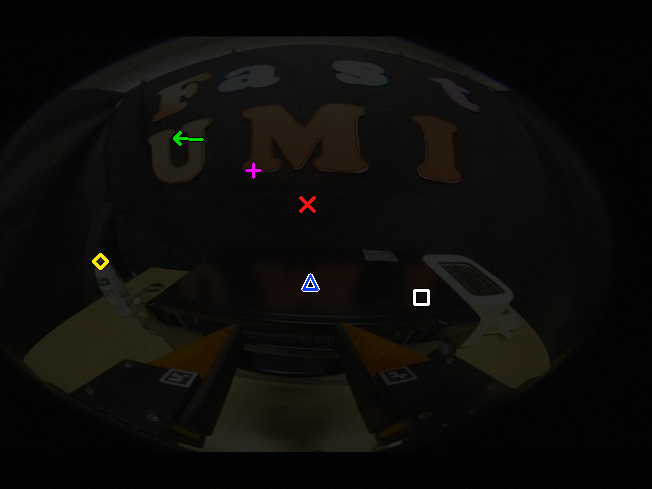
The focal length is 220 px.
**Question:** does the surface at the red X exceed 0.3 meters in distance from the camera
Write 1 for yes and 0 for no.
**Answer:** 1

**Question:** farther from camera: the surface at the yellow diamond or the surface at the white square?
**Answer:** the surface at the yellow diamond

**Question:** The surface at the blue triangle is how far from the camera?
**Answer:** 0.254 meters

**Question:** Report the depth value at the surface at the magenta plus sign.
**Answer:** 0.629 meters

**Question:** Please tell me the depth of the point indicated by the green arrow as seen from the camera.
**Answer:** 0.590 meters

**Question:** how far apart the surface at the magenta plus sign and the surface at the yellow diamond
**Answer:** 0.524 meters

